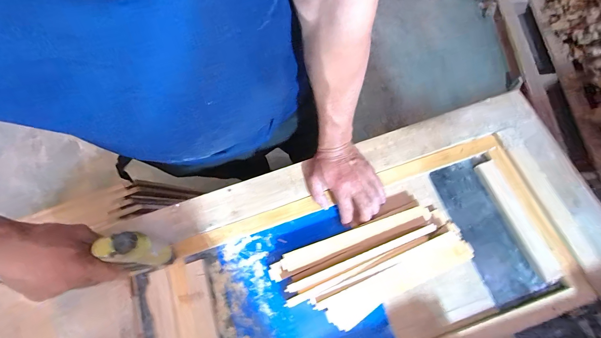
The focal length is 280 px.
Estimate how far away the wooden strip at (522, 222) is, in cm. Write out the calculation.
Edge pixels: (484, 162), (555, 281)
Real size ≈ 23.9 cm
Size in pixels = sqrt((555 - 484)^2 + (281 - 162)^2) = 139 px
Depth = focal length * real size / size in pixels = 280 * 23.9 / 139 = 48.1 cm
